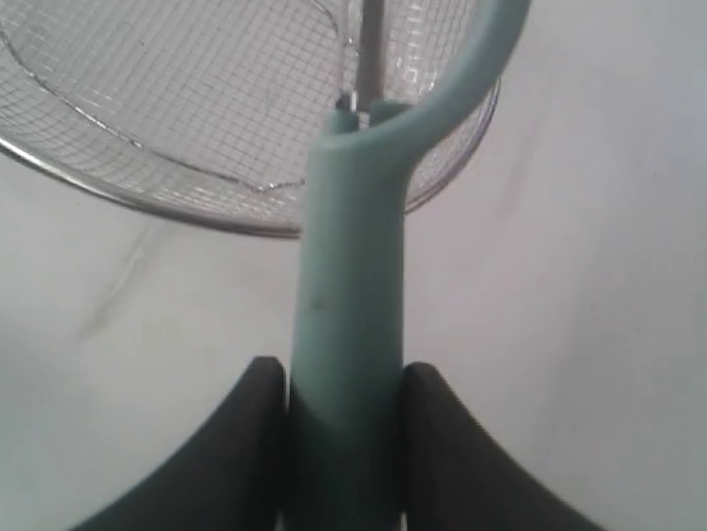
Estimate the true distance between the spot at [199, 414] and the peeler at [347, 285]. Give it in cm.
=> around 20.7 cm
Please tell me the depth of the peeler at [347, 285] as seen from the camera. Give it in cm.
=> around 10.3 cm
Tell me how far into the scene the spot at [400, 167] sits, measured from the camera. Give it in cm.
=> around 10.5 cm
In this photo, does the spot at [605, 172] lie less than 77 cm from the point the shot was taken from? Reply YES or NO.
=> YES
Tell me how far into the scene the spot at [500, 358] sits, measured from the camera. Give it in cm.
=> around 31.8 cm
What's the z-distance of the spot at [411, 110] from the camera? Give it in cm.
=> around 10.8 cm
